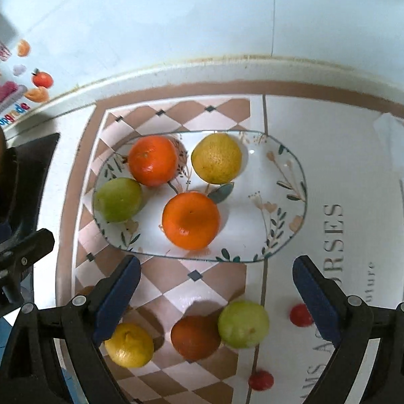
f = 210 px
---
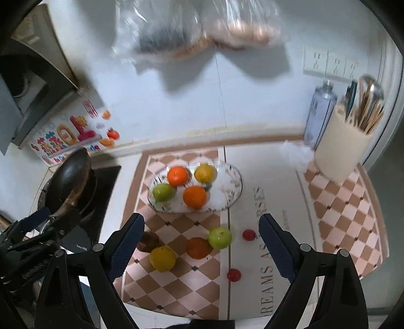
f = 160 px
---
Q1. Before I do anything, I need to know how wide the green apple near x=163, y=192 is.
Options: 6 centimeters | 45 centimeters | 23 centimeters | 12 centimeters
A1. 6 centimeters

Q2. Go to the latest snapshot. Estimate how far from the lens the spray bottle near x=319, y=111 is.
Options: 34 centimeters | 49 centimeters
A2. 34 centimeters

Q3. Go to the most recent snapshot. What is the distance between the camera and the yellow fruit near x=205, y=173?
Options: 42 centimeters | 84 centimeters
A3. 42 centimeters

